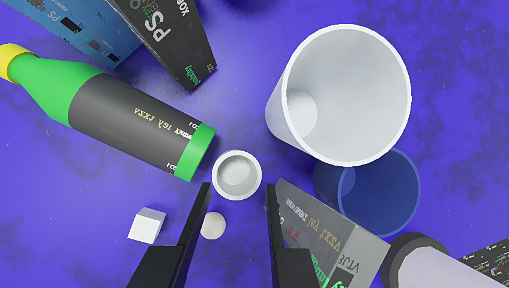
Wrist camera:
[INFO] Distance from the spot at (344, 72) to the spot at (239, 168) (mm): 141
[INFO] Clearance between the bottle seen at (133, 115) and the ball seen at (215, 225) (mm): 41
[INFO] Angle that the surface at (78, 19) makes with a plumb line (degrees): 0
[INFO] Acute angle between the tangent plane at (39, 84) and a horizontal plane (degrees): 25
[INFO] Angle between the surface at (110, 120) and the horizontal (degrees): 9
